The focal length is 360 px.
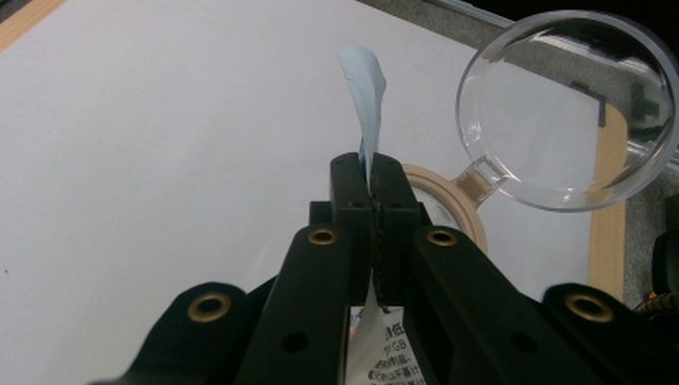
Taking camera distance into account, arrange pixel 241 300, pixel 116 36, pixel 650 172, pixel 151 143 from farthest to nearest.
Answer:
pixel 116 36
pixel 151 143
pixel 650 172
pixel 241 300

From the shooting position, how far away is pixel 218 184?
0.874 feet

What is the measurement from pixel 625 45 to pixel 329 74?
0.788ft

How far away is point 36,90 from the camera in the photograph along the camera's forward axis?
279mm

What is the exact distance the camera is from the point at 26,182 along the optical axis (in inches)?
9.74

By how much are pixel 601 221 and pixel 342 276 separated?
328 mm

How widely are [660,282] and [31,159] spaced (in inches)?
22.05

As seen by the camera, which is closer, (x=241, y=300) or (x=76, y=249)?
(x=241, y=300)

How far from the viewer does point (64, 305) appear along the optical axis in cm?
21.9

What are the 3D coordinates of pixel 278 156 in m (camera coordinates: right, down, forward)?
(-0.048, -0.029, 0.283)

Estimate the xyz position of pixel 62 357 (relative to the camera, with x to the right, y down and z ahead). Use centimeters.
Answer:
(-16.3, 9.7, 20.7)

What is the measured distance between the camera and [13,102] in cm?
27.2

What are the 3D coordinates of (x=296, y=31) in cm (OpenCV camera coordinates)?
(-4.1, -15.6, 34.3)

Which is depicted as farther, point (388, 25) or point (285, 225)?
point (388, 25)

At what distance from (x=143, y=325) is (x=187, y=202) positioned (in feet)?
0.28

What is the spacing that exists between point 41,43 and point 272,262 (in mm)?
276

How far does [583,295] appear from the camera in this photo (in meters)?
0.06

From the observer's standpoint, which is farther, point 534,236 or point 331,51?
point 331,51

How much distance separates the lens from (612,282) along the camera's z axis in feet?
0.93

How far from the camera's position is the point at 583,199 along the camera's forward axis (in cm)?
14.3

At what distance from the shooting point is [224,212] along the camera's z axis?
258 mm

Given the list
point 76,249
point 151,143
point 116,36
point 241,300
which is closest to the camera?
point 241,300

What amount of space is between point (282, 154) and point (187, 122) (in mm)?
81
